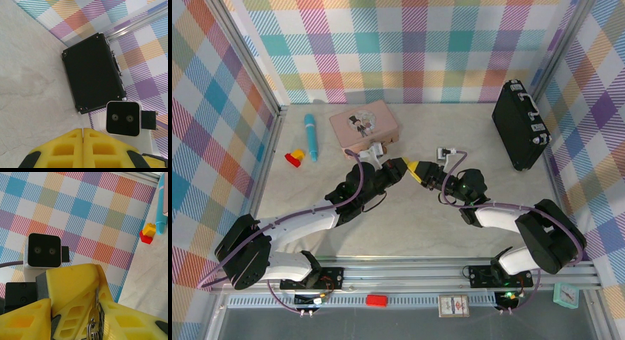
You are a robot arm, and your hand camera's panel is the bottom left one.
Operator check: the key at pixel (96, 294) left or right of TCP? Right
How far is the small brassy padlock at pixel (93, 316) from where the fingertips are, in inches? 0.6 in
